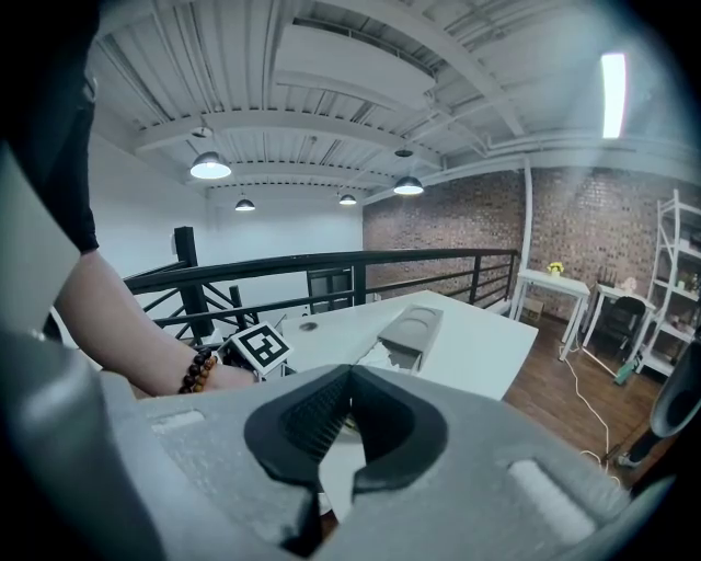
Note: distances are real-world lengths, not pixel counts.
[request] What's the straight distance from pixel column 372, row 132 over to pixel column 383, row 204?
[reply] Between pixel column 372, row 132 and pixel column 383, row 204, the distance is 3.0 m.
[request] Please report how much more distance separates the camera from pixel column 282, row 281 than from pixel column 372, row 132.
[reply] Compared with pixel column 372, row 132, pixel column 282, row 281 is farther from the lens by 2.8 m.
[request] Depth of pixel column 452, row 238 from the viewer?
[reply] Pixel column 452, row 238 lies at roughly 3.1 m from the camera.
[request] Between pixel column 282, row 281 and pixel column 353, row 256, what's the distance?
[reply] Straight-line distance, pixel column 282, row 281 to pixel column 353, row 256: 4.6 m.
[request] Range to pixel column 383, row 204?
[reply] From the lens, pixel column 383, row 204 is about 5.0 m away.
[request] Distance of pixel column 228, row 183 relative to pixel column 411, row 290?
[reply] The Euclidean distance from pixel column 411, row 290 to pixel column 228, row 183 measures 5.7 m.
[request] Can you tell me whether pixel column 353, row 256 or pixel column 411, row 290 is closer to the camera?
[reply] Out of pixel column 353, row 256 and pixel column 411, row 290, closest to the camera is pixel column 353, row 256.
